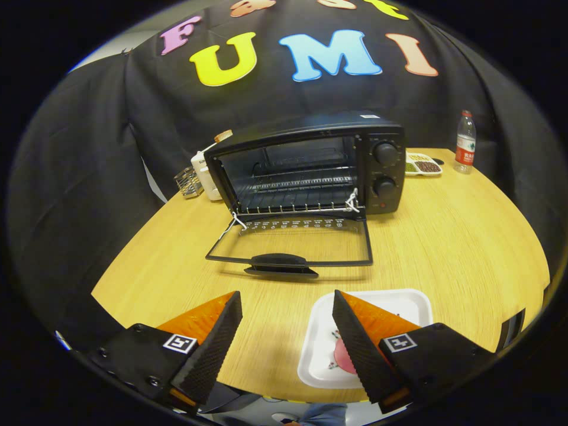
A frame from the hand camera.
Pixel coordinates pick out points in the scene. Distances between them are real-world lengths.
**If I drew a straight line from the spot at pixel [165, 286] to the spot at pixel [258, 141], how long would it be? Roughly is fine.**
approx 36 cm

**What's the distance from my viewpoint to the spot at pixel [195, 334]? Roughly is fine.**
7 cm.

**Is the spot at pixel [258, 141] farther from the camera than the spot at pixel [371, 218], or is it the other way around?**
the spot at pixel [371, 218]

**Distance from the spot at pixel [195, 334] to the spot at pixel [371, 218]? Roughly is fine.**
About 34 cm, straight-line.

**Can you tell me whether the spot at pixel [155, 264] or the spot at pixel [217, 92] is closer to the camera?**
the spot at pixel [155, 264]

